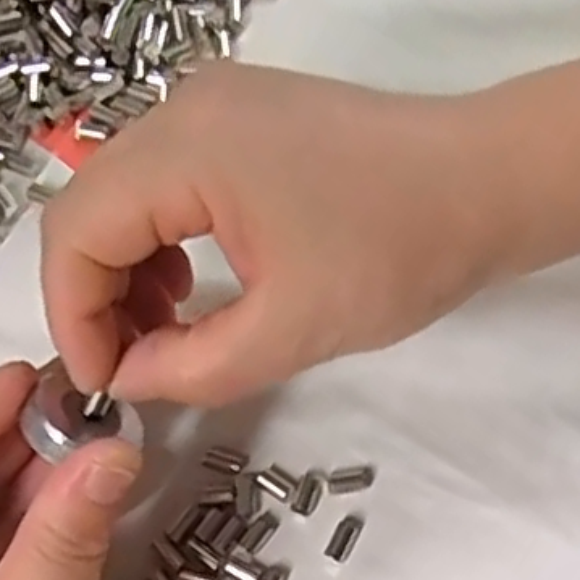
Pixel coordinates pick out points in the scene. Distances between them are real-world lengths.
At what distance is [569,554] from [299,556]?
74 millimetres

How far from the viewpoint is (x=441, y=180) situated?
8.08 inches

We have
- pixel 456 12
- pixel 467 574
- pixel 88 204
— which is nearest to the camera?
pixel 88 204

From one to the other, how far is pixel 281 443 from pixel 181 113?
112mm

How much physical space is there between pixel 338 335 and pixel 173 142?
54 millimetres

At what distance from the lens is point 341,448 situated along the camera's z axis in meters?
0.274

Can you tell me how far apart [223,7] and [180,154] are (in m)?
0.145

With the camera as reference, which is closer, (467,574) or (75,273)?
(75,273)

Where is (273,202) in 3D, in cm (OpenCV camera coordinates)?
(-0.3, -1.8, 19.9)

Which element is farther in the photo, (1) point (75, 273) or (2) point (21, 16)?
(2) point (21, 16)

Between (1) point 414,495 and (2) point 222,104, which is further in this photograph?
(1) point 414,495

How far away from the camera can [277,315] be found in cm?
20.5

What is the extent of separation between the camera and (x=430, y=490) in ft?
0.872

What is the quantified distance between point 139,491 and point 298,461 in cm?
4.7

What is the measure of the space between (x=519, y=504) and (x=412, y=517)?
0.097ft

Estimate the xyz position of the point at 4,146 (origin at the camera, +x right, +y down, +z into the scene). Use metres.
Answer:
(-0.093, -0.047, 0.316)

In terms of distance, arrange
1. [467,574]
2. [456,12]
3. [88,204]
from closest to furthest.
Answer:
[88,204], [467,574], [456,12]

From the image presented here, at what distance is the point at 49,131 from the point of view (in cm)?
31.9

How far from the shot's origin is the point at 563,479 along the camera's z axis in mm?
262

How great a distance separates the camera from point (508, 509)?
26.0cm

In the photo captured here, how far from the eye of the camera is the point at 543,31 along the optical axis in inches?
12.08

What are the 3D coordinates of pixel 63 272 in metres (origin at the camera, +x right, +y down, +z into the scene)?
(-0.048, -0.004, 0.204)

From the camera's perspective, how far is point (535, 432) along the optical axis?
0.267 meters
